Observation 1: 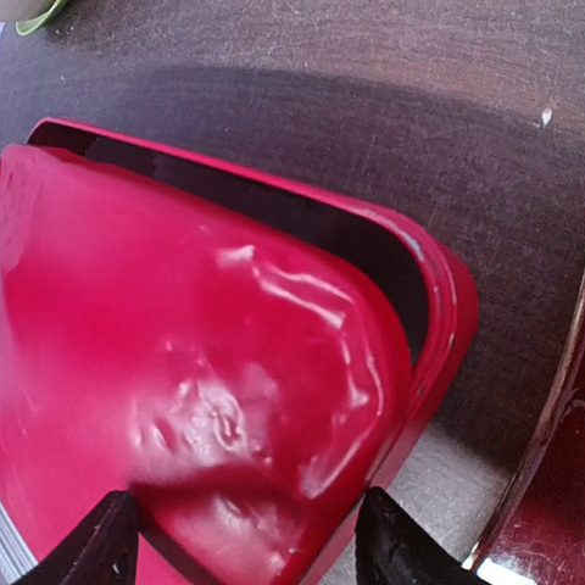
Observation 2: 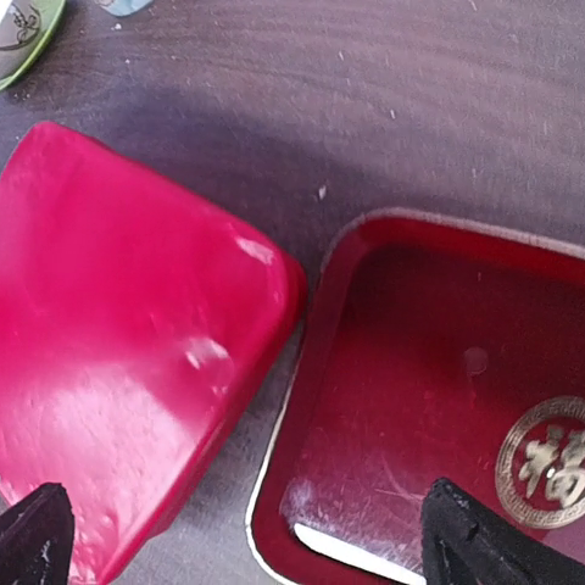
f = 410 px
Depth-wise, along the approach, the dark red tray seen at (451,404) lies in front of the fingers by two inches.
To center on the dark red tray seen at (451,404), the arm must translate right.
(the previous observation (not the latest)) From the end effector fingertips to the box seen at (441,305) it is three inches.
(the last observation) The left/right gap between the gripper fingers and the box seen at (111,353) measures two inches to the left.
